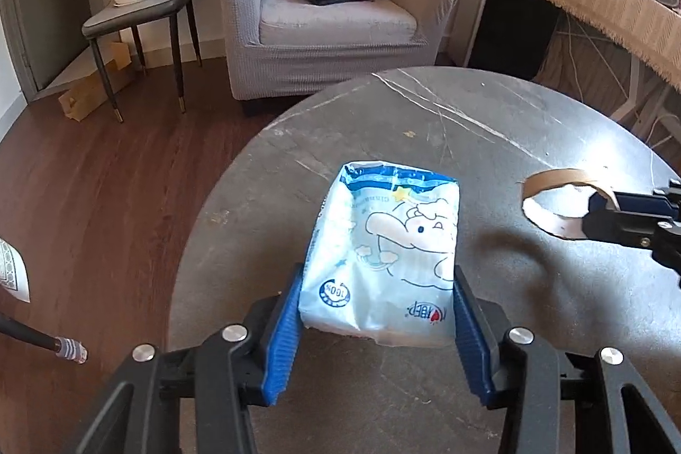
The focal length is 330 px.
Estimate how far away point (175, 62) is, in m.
0.917
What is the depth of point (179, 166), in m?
0.863
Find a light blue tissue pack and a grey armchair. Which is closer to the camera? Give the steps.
Light blue tissue pack: at (377, 277), depth ≈ 10.7 cm
Grey armchair: at (286, 45), depth ≈ 83.5 cm
Comparison: 10.7 < 83.5
Closer: light blue tissue pack
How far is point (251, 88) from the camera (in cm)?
92.7
